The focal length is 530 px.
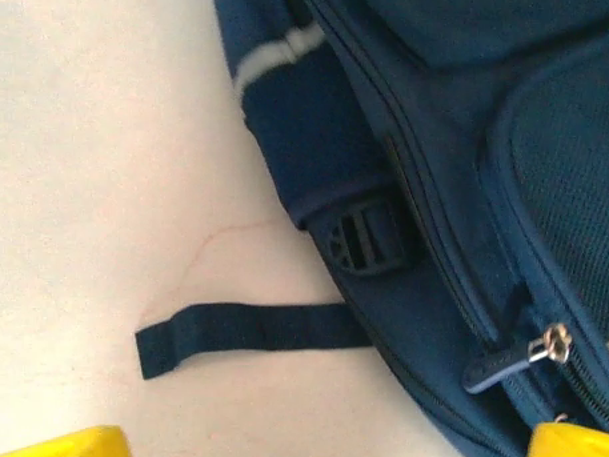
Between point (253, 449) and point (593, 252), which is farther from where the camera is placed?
point (253, 449)

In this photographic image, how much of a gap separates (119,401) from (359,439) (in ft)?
0.400

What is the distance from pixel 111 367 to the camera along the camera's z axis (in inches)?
10.42

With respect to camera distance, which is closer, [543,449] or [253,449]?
[543,449]

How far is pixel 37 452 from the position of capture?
81 mm

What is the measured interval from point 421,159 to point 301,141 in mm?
70

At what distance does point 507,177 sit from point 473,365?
7.4 centimetres

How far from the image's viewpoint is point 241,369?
0.267m

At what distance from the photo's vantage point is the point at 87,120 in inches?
12.20

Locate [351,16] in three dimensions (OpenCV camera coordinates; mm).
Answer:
(20, -88, 221)

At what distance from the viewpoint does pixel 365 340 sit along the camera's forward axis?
272 millimetres

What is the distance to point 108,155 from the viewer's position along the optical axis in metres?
0.303

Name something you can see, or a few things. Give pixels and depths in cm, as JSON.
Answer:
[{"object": "loose strap", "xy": [247, 333], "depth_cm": 26.6}, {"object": "backpack", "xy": [560, 139], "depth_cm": 18.9}]

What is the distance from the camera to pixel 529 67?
20.5cm

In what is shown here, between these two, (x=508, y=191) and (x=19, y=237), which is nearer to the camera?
(x=508, y=191)

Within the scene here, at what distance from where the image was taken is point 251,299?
28.0 cm

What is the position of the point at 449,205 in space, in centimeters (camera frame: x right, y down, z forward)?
(5.6, -0.9, 20.1)

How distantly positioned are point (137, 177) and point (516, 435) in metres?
0.232
